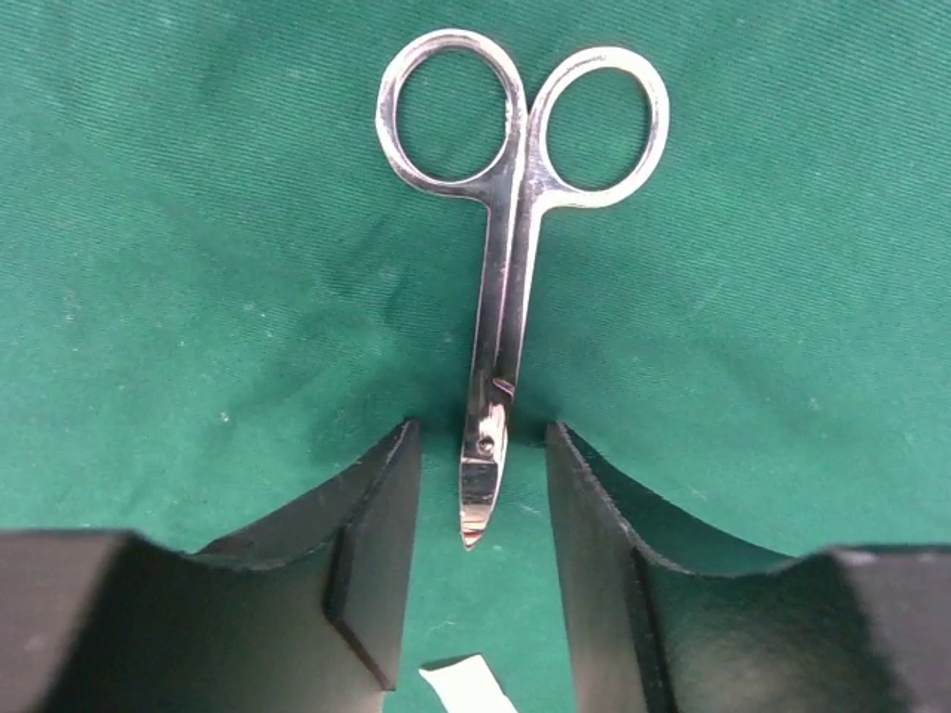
Q1. Give the along-axis distance from the fingertip plane to the small scissors at (513, 268). No need to be exact. Answer in a sentence.
A1. The approach-axis offset between the TCP and the small scissors at (513, 268) is 0.01 m.

